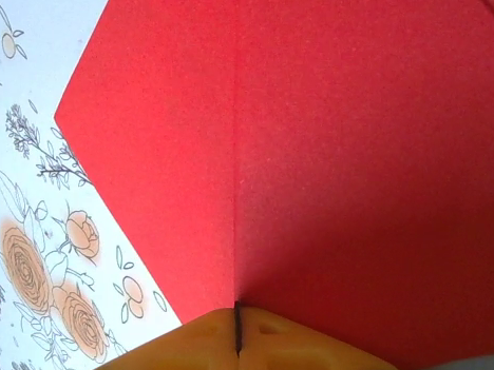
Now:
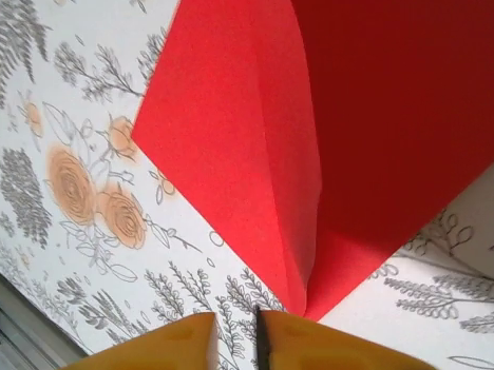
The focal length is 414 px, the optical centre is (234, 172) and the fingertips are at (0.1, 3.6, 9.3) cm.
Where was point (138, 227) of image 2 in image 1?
[99, 339]
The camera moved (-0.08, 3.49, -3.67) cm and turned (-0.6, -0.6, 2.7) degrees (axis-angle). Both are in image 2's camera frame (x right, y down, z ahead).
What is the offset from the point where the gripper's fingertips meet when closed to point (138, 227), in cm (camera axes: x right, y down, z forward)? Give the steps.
In image 1: (99, 339)
Lens distortion: small
Without the rotation = (99, 339) rotated by (0.6, 0.6, -2.7) degrees = (112, 339)
Shift in y = 339 - 227 = 112 px
Pixels from centre = 339 - 172 = 167 px
Depth = (focal length * move down - pixels from centre * move ahead) / shift = (414 * 3.49 - 167 * (-3.67)) / 112 = (1444.86 - (-612.89)) / 112 = 2057.75 / 112 = 18.4 cm
Right of the camera = (x - centre x) * depth / focal length = (138 - 234) * 18.4 / 414 = -4.3 cm
Down from the camera = (y - centre y) * depth / focal length = (227 - 172) * 18.4 / 414 = 2.4 cm
Offset = (right, down, depth) - fingertips = (-4.3, 2.4, 18.4) - (0.1, 3.6, 9.3) = (-4.4, -1.2, 9.1) cm
Would the fingertips close on that exact spot? no
